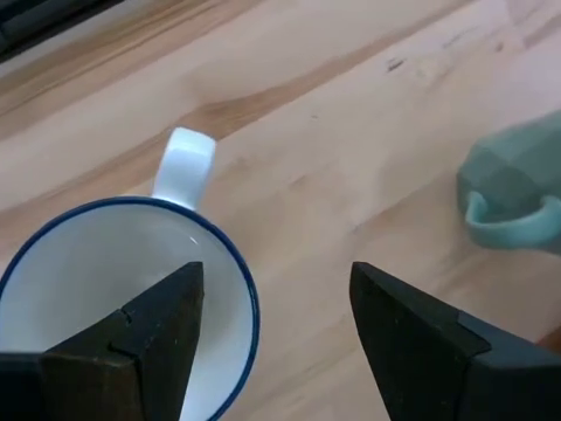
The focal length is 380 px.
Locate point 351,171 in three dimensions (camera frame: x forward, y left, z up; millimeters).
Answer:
(242, -44, 24)

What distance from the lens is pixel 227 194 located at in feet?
0.740

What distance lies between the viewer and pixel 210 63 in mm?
220

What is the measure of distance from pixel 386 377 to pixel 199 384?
0.063 metres

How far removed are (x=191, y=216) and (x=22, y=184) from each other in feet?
0.472

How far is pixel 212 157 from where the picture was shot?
0.442ft

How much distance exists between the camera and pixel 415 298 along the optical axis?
0.275 feet

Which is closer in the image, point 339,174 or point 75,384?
point 75,384

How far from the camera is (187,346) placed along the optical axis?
0.281ft

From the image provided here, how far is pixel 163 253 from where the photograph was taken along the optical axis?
0.117 metres

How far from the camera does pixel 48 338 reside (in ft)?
0.371

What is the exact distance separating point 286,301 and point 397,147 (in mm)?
120

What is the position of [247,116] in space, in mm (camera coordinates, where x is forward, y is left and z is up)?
(226, 20, 56)

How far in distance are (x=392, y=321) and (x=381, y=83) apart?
7.64 inches

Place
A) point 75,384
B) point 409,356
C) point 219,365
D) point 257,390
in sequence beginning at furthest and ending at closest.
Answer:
1. point 257,390
2. point 219,365
3. point 409,356
4. point 75,384

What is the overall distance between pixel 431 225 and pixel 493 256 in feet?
0.167

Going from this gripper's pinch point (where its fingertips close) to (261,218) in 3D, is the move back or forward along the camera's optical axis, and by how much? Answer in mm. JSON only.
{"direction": "forward", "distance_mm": 121}

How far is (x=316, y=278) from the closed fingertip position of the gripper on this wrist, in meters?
0.134

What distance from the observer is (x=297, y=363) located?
0.786ft

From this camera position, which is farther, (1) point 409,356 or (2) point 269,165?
(2) point 269,165

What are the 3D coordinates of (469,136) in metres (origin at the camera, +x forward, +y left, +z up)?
(0.259, -0.123, 0.049)

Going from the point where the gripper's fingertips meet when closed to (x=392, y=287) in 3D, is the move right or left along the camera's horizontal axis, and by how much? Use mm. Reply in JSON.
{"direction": "right", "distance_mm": 25}

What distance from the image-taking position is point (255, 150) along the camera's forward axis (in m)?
0.228

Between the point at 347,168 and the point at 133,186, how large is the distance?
130 mm

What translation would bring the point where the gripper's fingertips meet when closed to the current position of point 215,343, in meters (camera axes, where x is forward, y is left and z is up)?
(0.012, 0.022, -0.023)

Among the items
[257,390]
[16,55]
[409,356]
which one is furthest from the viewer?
[257,390]

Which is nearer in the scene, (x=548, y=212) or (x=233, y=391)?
(x=233, y=391)
